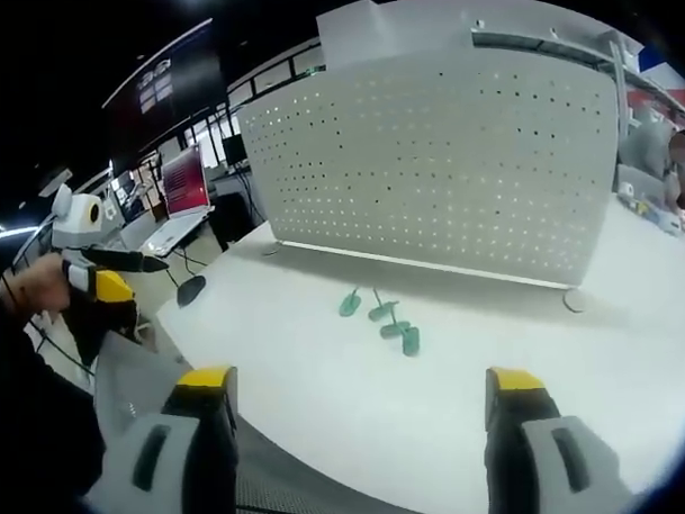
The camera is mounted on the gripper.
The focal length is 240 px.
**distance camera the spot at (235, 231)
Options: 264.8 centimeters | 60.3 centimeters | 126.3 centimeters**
264.8 centimeters

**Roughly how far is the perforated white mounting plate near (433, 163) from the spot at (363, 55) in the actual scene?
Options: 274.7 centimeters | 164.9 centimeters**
274.7 centimeters

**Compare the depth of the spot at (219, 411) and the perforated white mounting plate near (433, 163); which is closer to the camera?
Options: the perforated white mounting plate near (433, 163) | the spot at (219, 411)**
the spot at (219, 411)

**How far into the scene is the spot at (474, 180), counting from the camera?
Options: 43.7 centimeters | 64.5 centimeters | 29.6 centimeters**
29.6 centimeters

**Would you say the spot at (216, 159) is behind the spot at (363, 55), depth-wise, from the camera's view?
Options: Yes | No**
Yes

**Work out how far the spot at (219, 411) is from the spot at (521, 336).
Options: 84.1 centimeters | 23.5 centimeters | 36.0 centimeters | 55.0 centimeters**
36.0 centimeters

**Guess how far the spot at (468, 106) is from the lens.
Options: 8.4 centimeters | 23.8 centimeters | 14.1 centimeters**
23.8 centimeters

